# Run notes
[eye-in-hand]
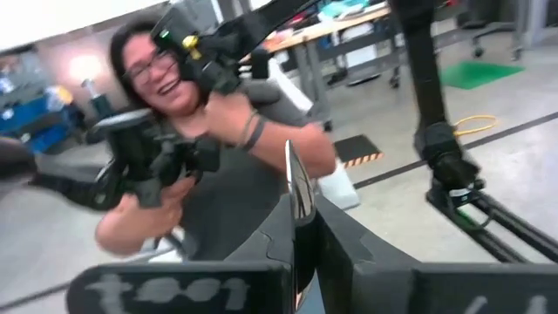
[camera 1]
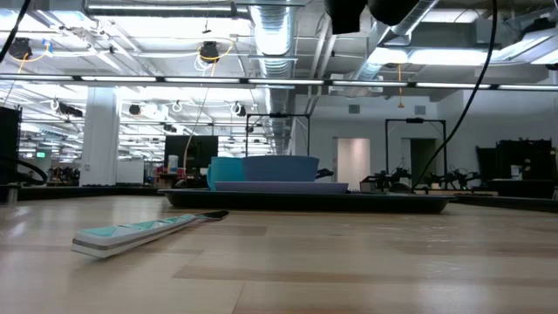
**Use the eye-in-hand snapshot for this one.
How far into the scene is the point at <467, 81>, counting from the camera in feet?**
10.3

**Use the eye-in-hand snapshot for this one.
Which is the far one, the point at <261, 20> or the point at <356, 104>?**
point at <356, 104>

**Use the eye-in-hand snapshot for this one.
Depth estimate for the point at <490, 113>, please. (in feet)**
8.1

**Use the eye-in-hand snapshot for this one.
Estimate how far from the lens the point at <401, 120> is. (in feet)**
9.3

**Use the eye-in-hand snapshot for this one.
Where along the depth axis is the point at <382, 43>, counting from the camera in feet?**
11.9

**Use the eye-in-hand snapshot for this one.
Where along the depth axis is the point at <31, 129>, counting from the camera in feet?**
15.3

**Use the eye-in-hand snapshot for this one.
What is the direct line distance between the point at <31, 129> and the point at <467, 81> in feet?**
21.2

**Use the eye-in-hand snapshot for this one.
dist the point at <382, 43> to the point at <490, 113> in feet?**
5.5

